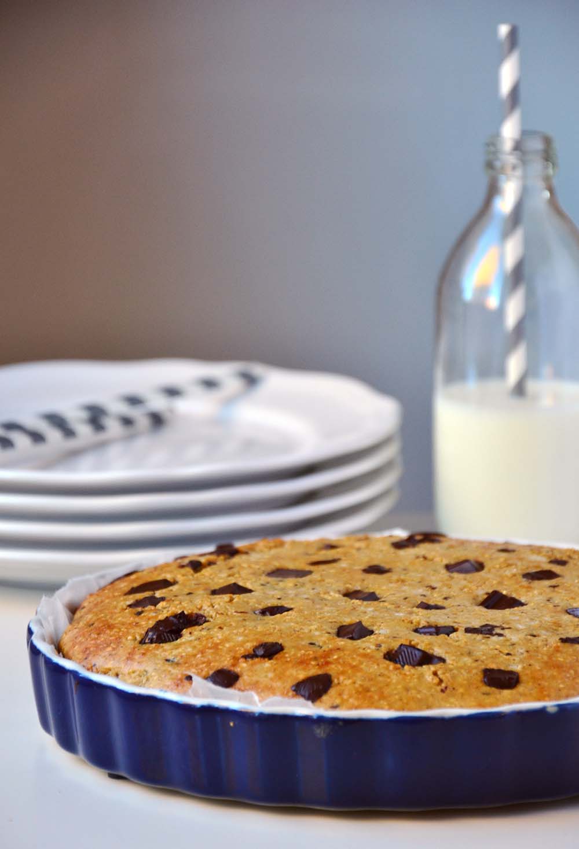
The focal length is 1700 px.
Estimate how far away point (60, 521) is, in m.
0.638
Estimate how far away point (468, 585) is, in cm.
53.9
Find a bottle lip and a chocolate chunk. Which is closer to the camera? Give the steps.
Bottle lip: pixel (520, 153), depth ≈ 67.4 cm
Chocolate chunk: pixel (171, 627), depth ≈ 50.6 cm
Compare the depths: 50.6 < 67.4
Closer: chocolate chunk
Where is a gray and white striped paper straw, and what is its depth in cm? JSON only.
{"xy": [513, 214], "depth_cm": 67.5}
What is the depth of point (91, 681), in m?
0.487
